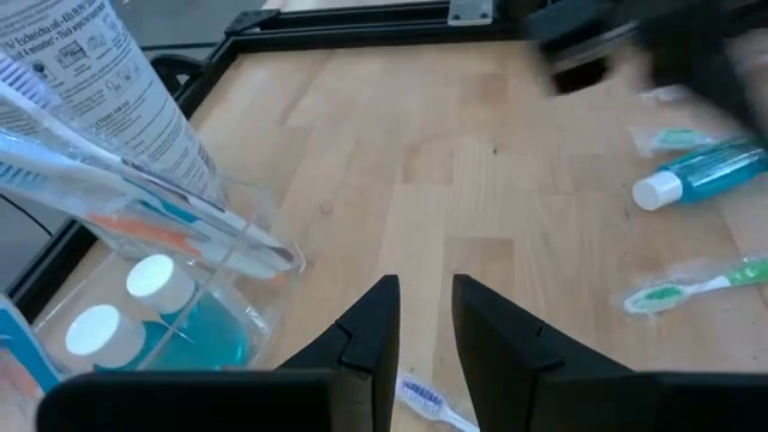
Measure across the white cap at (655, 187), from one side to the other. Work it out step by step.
Real size ≈ 2.1 cm
Opposite edges: (651, 176), (663, 204)
Size in the image = √((663 − 651)² + (204 − 176)²) = 30 px
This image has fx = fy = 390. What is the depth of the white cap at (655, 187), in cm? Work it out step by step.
Distance = focal length × real size / size in the image = 390 × 2.1 / 30 = 27.3 cm
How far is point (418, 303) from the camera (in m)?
0.254
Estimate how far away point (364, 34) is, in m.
0.469
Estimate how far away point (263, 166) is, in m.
0.364
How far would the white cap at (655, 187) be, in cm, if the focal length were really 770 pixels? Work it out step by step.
Distance = focal length × real size / size in the image = 770 × 2.1 / 30 = 53.9 cm
